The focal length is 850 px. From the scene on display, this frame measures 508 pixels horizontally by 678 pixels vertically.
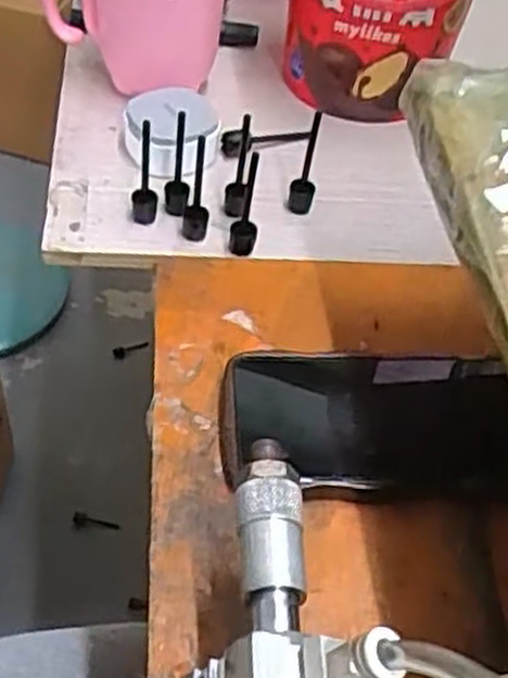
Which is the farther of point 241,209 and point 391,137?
point 391,137

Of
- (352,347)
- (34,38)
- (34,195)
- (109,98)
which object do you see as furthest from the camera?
(34,195)

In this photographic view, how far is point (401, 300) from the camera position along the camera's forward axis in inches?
18.30

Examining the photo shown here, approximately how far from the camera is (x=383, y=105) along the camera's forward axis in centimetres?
57.3

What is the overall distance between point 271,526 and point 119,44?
39.3cm

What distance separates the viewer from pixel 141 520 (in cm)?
115.0

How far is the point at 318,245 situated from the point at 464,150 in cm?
17.2

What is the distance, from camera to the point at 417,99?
14.56 inches

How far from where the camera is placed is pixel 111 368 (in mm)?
1360

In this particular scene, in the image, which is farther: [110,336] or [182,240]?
[110,336]

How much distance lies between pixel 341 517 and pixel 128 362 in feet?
3.340

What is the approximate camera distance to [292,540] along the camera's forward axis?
0.285 metres

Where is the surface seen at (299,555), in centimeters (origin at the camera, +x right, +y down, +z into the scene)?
(1.5, 7.3, 28.3)

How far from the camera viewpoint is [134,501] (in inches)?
46.05

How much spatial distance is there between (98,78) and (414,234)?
244mm

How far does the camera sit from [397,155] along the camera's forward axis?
1.847ft

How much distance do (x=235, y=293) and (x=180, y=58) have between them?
18.3cm

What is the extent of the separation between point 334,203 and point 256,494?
0.274 m

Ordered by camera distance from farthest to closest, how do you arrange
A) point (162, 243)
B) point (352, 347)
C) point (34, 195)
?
point (34, 195)
point (162, 243)
point (352, 347)

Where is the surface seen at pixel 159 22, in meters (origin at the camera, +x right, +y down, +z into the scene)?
(-0.058, -0.189, 0.528)

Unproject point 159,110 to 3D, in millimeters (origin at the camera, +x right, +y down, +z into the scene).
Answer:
(-58, -138, 530)

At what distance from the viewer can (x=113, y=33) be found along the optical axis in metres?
0.564

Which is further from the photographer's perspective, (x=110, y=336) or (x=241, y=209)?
(x=110, y=336)
